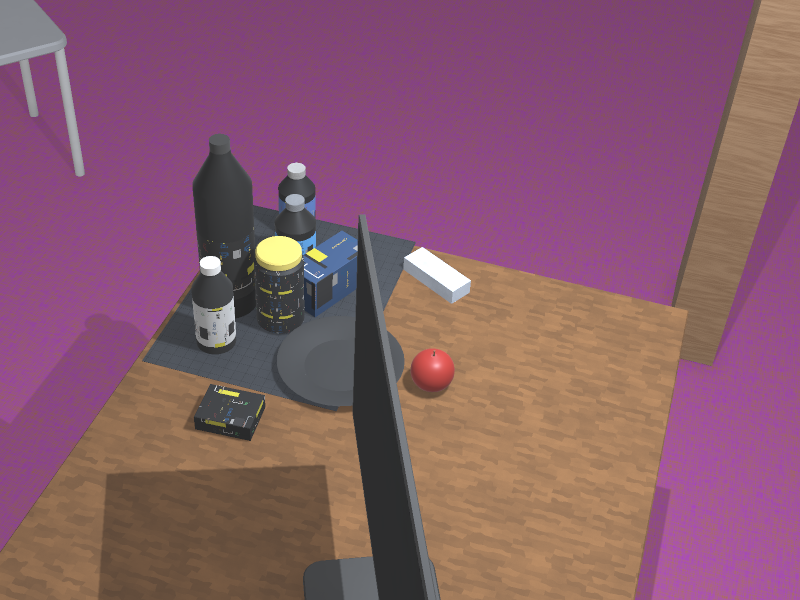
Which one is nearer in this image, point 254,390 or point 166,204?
point 254,390

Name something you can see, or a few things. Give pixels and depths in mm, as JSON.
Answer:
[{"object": "box", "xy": [329, 273], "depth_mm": 1791}, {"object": "jar", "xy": [279, 284], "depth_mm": 1712}]

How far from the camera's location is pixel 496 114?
383.7 centimetres

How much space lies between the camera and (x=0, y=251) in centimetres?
318.3

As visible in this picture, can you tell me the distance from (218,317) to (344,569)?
0.45 metres

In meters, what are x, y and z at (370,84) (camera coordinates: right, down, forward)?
(-0.102, -0.748, 3.941)

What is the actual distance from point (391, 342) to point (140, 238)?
167.8 centimetres

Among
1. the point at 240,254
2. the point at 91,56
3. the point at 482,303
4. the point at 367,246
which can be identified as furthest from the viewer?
the point at 91,56

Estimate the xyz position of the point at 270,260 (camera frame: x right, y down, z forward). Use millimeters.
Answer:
(-193, -59, 1695)

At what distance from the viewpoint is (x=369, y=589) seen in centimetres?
143.5

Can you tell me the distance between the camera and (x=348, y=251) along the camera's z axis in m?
1.83

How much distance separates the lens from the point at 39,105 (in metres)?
3.74

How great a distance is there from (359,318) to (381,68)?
2800 mm

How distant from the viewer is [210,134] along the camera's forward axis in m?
3.67

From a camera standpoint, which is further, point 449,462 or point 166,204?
point 166,204

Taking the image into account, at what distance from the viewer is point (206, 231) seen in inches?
66.80

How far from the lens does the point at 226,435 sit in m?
1.62

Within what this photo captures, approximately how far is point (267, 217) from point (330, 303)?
0.854ft
